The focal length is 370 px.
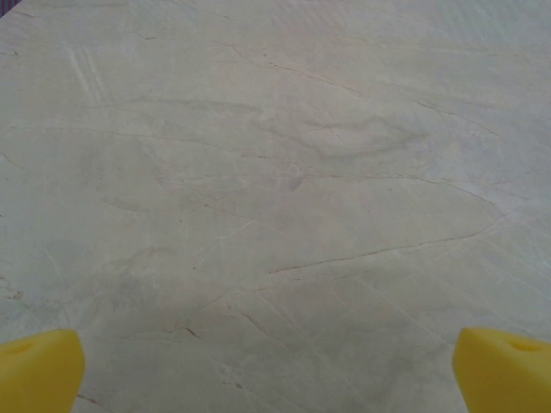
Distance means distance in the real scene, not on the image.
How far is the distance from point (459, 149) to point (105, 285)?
195mm

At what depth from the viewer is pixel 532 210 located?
184 mm

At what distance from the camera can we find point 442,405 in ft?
0.429

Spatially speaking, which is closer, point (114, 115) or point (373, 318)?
point (373, 318)

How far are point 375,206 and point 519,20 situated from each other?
235 mm

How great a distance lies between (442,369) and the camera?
138mm

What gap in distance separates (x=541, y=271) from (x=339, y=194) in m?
0.094

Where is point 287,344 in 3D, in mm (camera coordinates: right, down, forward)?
(5, 53, 143)

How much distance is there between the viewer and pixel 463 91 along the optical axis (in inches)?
9.50

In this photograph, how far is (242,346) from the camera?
142 millimetres

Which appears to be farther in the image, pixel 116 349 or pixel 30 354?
pixel 116 349

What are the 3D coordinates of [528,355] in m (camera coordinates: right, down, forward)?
(0.051, 0.030, 0.075)

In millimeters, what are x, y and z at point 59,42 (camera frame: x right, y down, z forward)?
(-163, -124, 273)

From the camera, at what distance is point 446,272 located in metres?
0.162

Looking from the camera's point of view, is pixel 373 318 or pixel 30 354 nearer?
pixel 30 354

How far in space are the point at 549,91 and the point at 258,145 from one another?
19.4 centimetres

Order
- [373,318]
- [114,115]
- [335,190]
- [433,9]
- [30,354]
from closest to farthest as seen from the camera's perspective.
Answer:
1. [30,354]
2. [373,318]
3. [335,190]
4. [114,115]
5. [433,9]

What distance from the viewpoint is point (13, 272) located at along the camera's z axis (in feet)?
0.520

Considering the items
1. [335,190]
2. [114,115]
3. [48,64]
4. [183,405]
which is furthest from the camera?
[48,64]

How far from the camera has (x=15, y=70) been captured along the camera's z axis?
0.251 m

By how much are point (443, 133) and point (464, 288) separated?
0.098 metres

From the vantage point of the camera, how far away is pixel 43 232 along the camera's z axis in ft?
0.562
